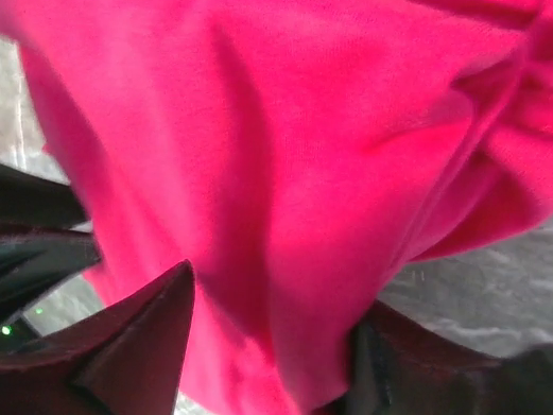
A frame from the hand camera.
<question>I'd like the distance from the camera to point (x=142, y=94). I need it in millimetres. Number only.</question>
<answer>112</answer>
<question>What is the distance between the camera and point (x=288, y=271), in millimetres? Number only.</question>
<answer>109</answer>
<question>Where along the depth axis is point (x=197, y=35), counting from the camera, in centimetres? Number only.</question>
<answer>9.7</answer>
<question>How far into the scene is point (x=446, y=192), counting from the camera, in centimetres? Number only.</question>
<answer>9.4</answer>
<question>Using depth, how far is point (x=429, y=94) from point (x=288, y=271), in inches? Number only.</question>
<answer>2.1</answer>
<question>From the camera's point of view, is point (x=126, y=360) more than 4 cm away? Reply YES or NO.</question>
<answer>YES</answer>
